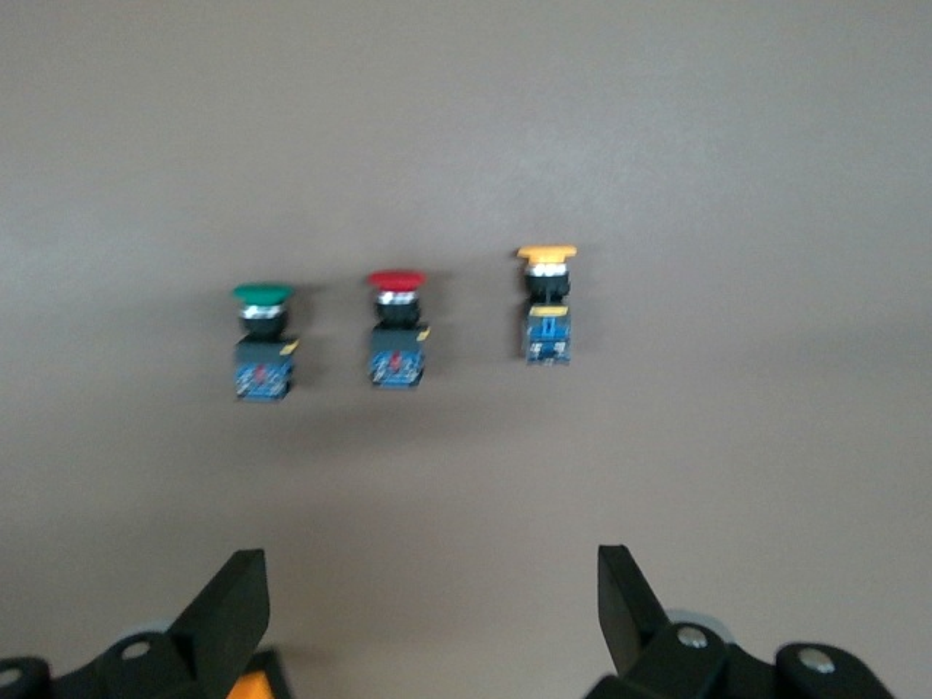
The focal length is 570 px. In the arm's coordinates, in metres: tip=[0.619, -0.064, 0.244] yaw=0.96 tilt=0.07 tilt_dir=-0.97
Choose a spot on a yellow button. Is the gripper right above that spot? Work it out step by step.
Yellow button: pixel (546, 300)
Where the gripper would land: (460, 368)
Error right in the picture ≈ 0.061 m
Error up in the picture ≈ 0.052 m
Picture right, in the arm's axes = (cos(yaw), sin(yaw)) = (cos(0.96), sin(0.96)) = (0.574, 0.819)
Picture up, in the arm's axes = (-sin(yaw), cos(yaw)) = (-0.819, 0.574)
Move = error right · picture right + error up · picture up = 0.061 · (0.574, 0.819) + 0.052 · (-0.819, 0.574) = (-0.008, 0.080) m
Target = tip + move = (0.619, -0.064) + (-0.008, 0.080) = (0.611, 0.016) m
Length of the move = √((-0.008)² + 0.080²) = 0.080 m
Lined up (within 0.02 m)? 0.080 ≥ 0.02, so no
